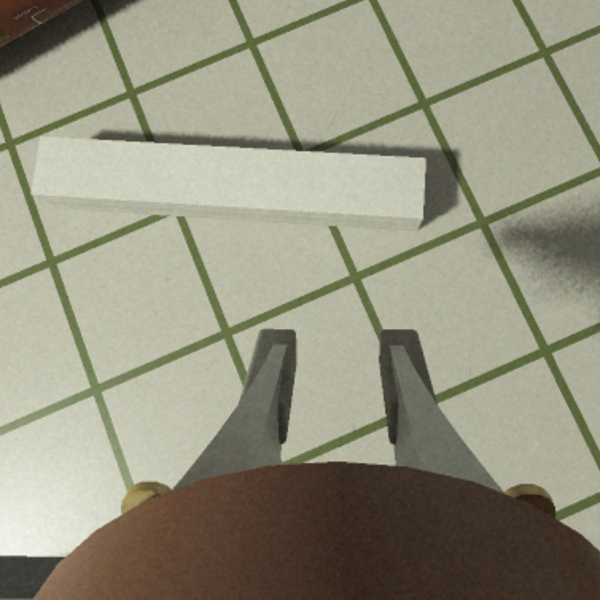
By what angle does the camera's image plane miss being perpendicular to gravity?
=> 8 degrees
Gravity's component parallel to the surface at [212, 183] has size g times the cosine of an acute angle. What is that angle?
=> 90 degrees
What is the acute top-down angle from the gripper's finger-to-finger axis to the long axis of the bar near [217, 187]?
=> 4 degrees
